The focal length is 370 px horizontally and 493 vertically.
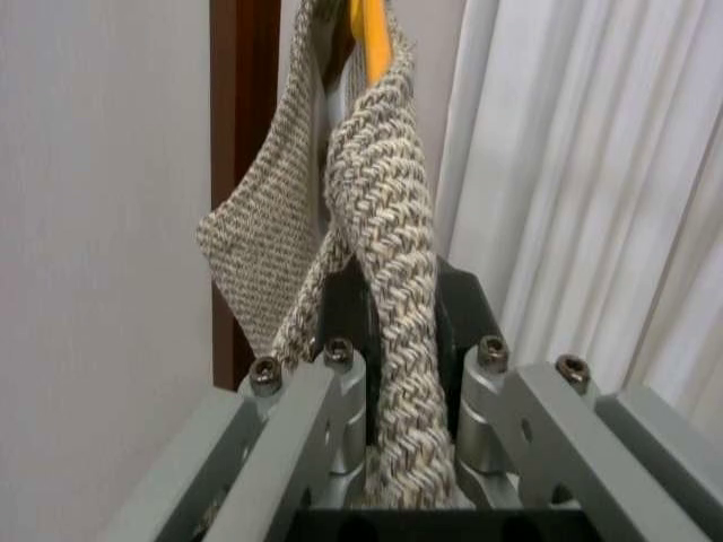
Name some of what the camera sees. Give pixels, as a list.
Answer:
- white curtain [564, 169]
- knit [384, 169]
- dark wooden post [243, 113]
- yellow hanger [367, 34]

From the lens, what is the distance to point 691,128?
0.39 metres

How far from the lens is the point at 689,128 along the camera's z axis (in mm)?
390
